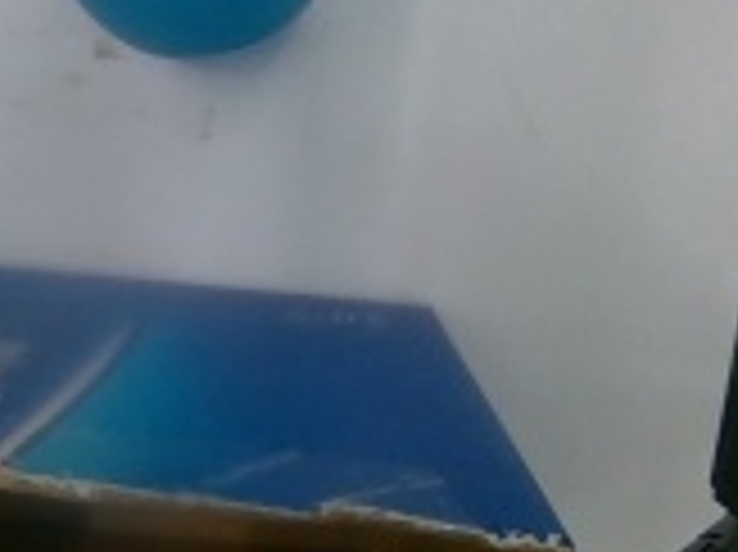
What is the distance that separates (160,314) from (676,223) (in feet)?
0.58

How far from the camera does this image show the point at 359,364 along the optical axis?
26.8 cm

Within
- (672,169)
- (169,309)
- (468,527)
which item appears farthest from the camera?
(672,169)

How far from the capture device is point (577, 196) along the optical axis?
34.3 centimetres

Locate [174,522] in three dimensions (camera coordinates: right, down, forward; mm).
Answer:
(-70, 88, 346)

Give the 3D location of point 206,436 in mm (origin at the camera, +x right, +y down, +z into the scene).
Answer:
(-34, 33, 202)

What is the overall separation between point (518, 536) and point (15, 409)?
10.3 cm

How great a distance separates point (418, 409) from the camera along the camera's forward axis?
0.786ft

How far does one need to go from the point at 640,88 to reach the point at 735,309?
0.08m

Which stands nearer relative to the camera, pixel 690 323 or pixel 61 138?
pixel 61 138

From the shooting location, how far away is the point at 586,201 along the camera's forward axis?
1.127 ft

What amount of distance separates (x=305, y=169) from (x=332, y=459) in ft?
0.49

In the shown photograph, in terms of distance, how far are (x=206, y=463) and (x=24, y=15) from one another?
7.36 inches

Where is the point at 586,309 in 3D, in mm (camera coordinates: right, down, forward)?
(72, 11, 352)

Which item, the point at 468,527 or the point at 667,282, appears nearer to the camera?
the point at 468,527

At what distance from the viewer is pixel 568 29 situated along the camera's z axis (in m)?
0.33

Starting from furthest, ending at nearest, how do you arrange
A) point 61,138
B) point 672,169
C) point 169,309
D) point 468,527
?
1. point 672,169
2. point 61,138
3. point 169,309
4. point 468,527

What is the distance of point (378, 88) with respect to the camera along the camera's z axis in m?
0.33

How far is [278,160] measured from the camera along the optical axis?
1.073ft

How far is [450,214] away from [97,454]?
0.18m

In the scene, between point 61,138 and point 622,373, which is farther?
point 622,373

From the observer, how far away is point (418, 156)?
13.10 inches

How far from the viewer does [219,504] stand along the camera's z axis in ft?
0.57
